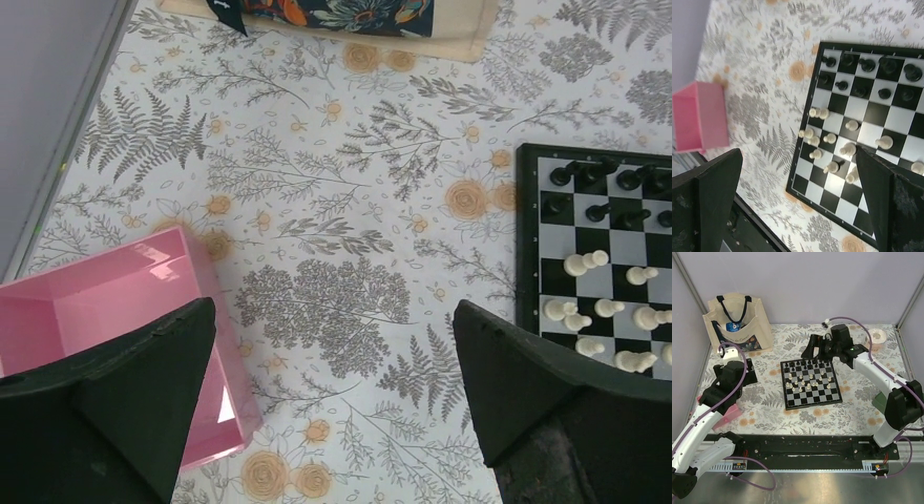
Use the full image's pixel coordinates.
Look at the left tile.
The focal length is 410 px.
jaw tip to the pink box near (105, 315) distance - 29.5 centimetres
